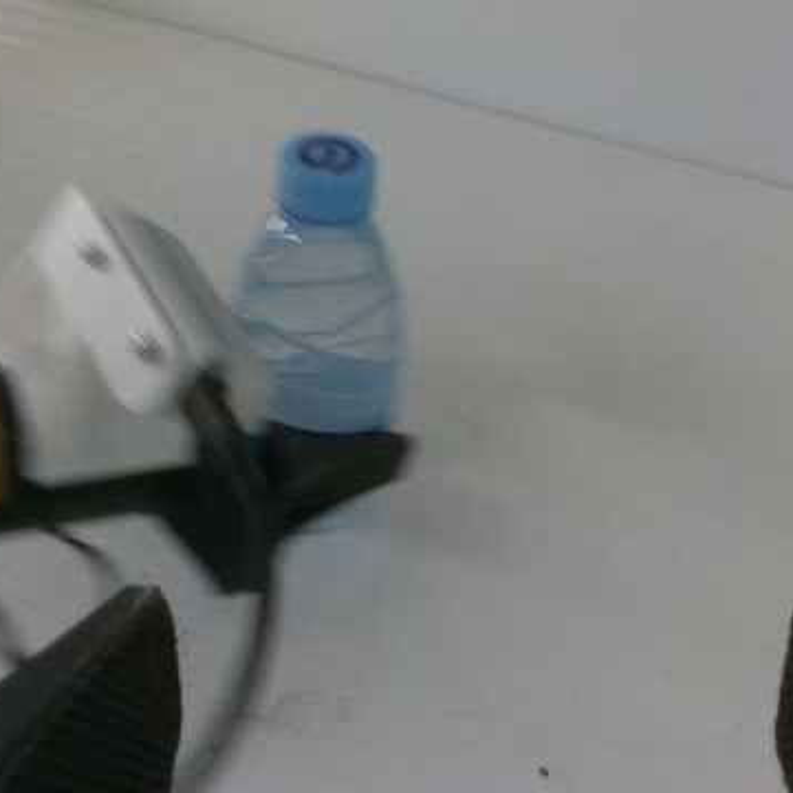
### What distance is the bottle from the camera at?
33.0 centimeters.

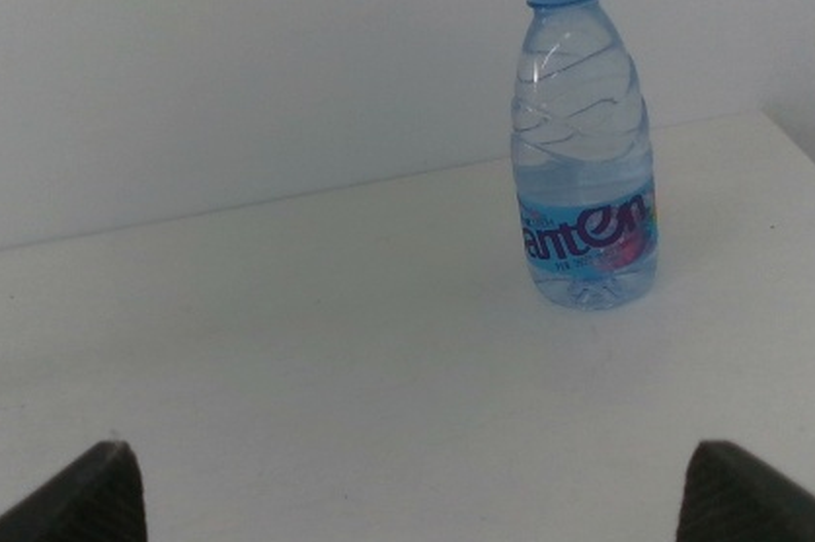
### What distance is the bottle from the camera at?
39.6 centimeters.

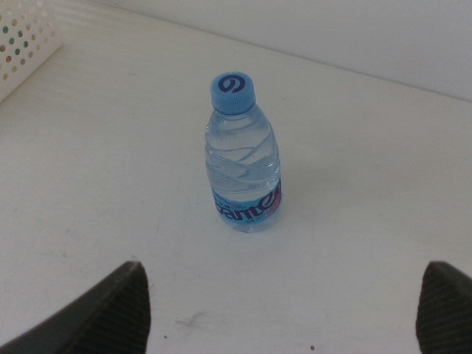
### What distance is the bottle from the camera at?
33.5 centimeters.

